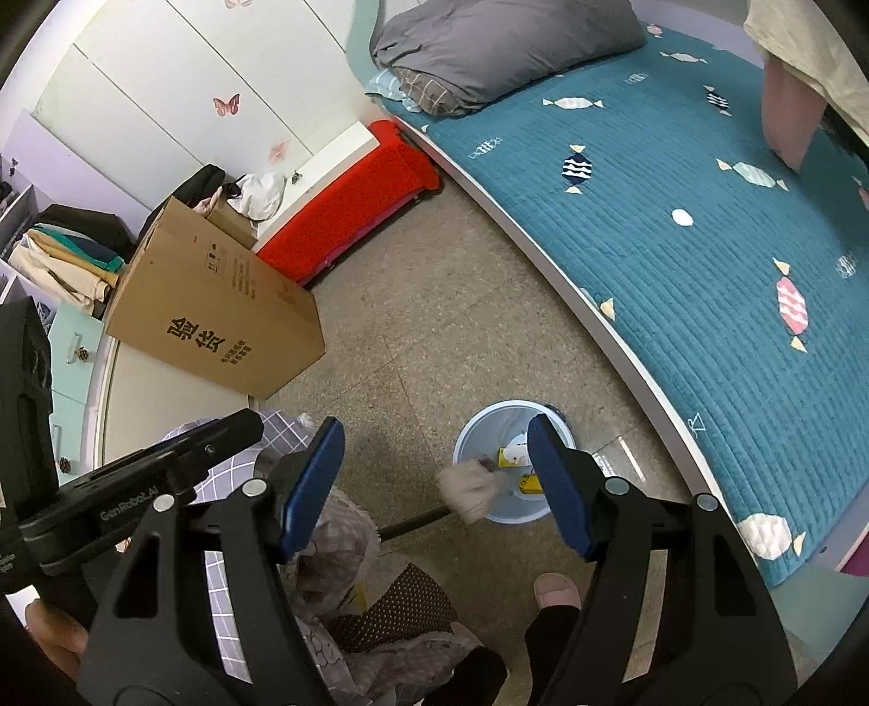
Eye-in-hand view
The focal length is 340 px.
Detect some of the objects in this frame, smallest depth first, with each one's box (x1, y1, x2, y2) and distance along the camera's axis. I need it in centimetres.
pink slipper: [533, 573, 581, 609]; 62.6 cm
light blue plastic basin: [453, 400, 576, 524]; 72.6 cm
brown plaid pillow: [392, 67, 475, 117]; 77.8 cm
brown cardboard box: [105, 199, 325, 399]; 85.8 cm
brown cardboard box: [207, 198, 257, 250]; 107.5 cm
white plastic bag: [228, 173, 286, 222]; 117.8 cm
red cloth: [258, 120, 439, 282]; 121.7 cm

